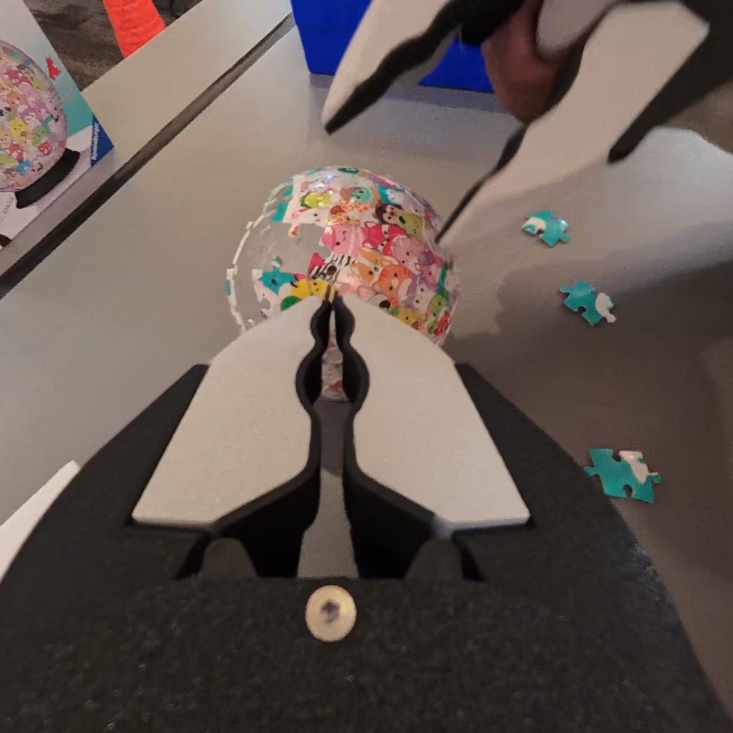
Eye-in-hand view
the surface at column 62, row 204 depth from viewpoint:
37 centimetres.
the surface at column 193, row 412 → the surface at column 31, row 274 length:
37 centimetres.
range offset the surface at column 244, row 148 behind the surface at column 465, row 279:
8 centimetres.
the surface at column 31, row 274 distance from viewpoint:
33 centimetres.
the surface at column 193, row 412 vs the surface at column 168, row 606 depth delta:
3 centimetres.
